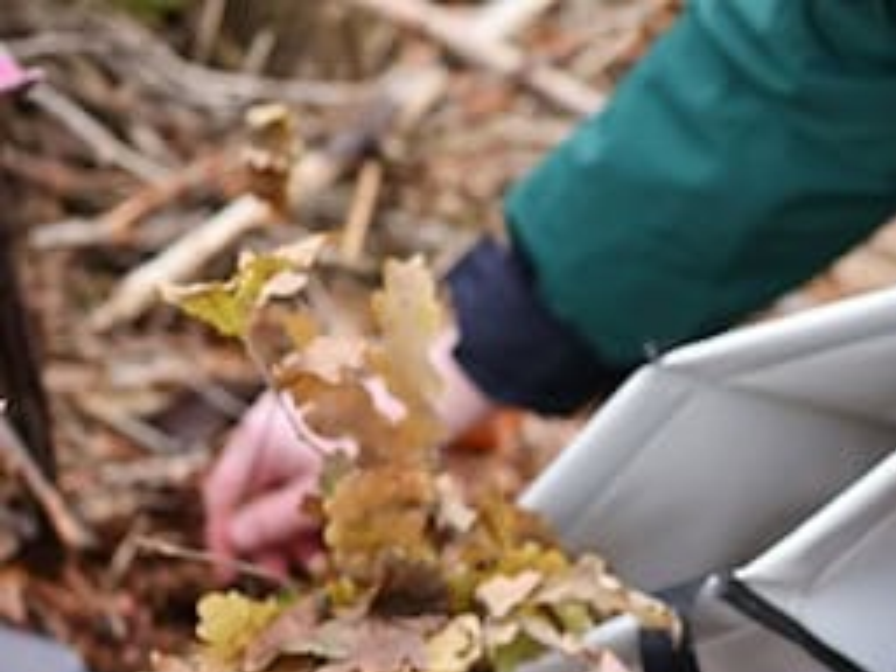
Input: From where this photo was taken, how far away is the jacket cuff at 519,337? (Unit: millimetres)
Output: 2263 millimetres from the camera.
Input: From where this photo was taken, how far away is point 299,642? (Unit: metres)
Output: I'd say 1.955 metres.
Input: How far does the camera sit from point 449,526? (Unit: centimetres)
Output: 203.2 centimetres from the camera.
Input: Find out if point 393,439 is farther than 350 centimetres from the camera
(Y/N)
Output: N
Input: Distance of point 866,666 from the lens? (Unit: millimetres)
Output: The depth is 2073 millimetres.
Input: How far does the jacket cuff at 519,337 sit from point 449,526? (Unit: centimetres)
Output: Around 24.9 centimetres.
